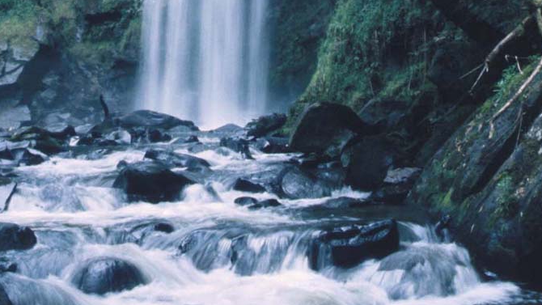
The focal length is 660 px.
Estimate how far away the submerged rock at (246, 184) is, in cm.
746.1
